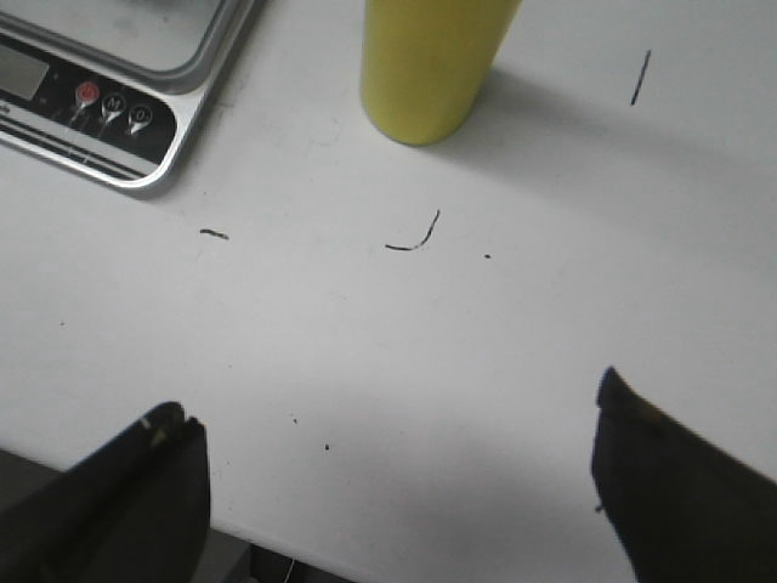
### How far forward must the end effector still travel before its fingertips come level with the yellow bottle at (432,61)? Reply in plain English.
To be level with the yellow bottle at (432,61), the gripper must still advance 0.164 m.

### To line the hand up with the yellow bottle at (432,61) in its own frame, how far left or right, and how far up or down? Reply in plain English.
The in-plane displacement from the gripper axis to the yellow bottle at (432,61) amounts to 0.015 m to the right and 0.067 m up.

